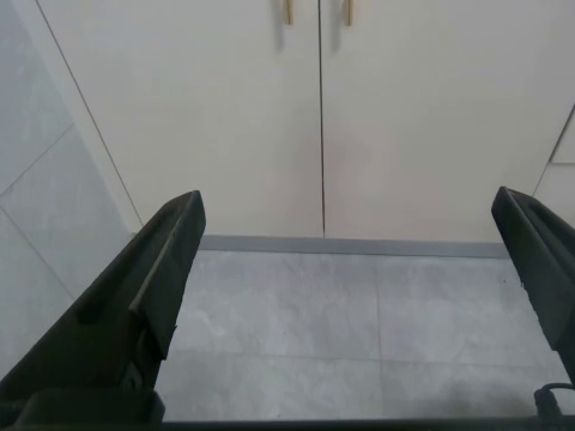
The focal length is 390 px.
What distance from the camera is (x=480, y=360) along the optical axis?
30.36 inches

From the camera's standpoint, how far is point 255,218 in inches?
33.55

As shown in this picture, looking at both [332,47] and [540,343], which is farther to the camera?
[540,343]

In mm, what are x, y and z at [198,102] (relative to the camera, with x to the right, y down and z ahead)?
(-146, -190, 665)

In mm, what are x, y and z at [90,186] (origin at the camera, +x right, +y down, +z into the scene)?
(-369, -56, 766)

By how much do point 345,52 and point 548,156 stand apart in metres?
0.418

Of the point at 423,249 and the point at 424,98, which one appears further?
the point at 423,249

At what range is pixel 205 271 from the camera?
99.0cm

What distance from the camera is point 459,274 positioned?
91.6 centimetres

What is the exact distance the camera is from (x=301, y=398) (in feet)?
2.497

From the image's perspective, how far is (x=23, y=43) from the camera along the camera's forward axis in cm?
60.2

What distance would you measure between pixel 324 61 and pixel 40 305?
586 mm

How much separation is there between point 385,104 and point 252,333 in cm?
55.8

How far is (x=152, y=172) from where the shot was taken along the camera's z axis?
31.00 inches

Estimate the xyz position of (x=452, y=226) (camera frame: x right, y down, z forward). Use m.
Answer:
(0.360, 0.024, 0.813)

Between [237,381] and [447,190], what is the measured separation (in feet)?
1.876

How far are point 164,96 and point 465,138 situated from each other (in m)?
0.518

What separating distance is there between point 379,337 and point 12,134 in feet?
2.449

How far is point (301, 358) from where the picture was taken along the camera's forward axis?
0.817 m

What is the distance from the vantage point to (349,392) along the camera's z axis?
0.758 m

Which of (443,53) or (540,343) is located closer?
(443,53)
